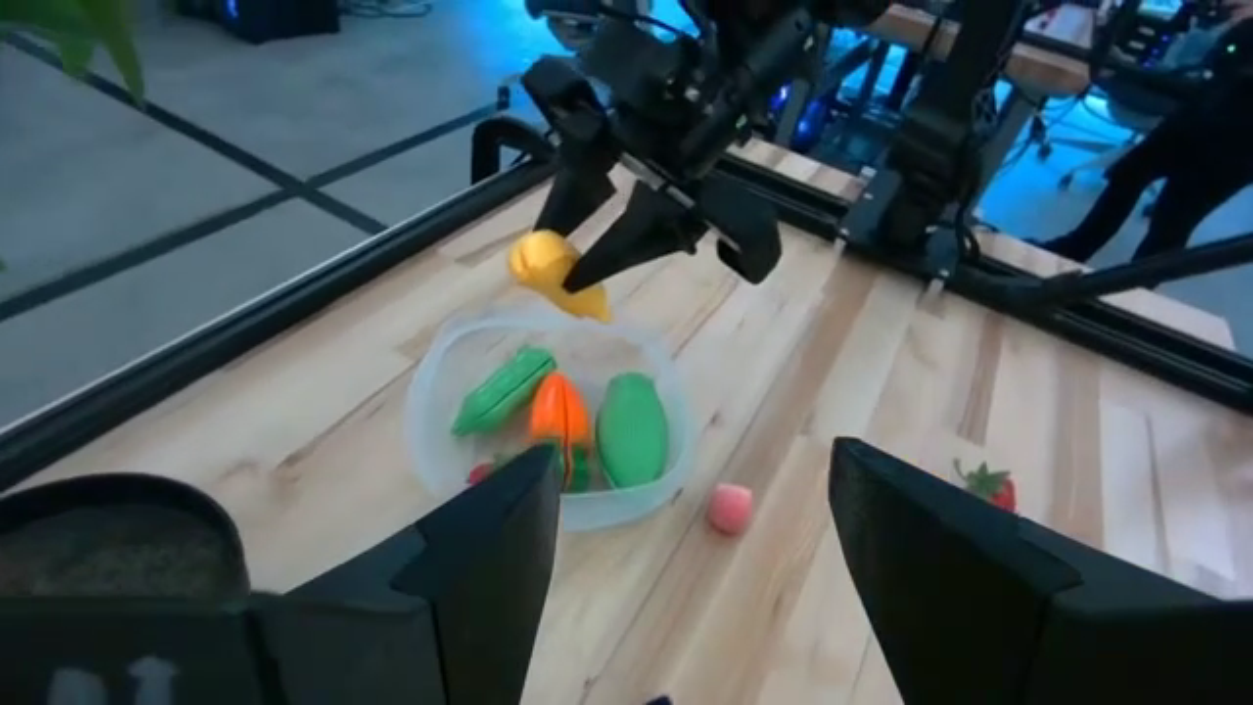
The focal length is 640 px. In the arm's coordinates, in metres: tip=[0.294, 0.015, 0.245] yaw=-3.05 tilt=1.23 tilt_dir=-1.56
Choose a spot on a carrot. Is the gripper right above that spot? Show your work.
Carrot: at (558, 416)
Going straight down, the gripper lands: below the picture
Gap right in the picture ≈ -0.013 m
Gap up in the picture ≈ 0.207 m
Picture right, in the arm's axes = (cos(yaw), sin(yaw)) = (cos(-3.05), sin(-3.05)) = (-0.996, -0.091)
Picture up, in the arm's axes = (-sin(yaw), cos(yaw)) = (0.091, -0.996)
Move = gap right · picture right + gap up · picture up = -0.013 · (-0.996, -0.091) + 0.207 · (0.091, -0.996) = (0.032, -0.205) m
Target = tip + move = (0.294, 0.015) + (0.032, -0.205) = (0.326, -0.190) m
Distance to move = √(0.032² + (-0.205)²) = 0.207 m
Lined up (within 0.02 m)? 0.207 ≥ 0.02, so no
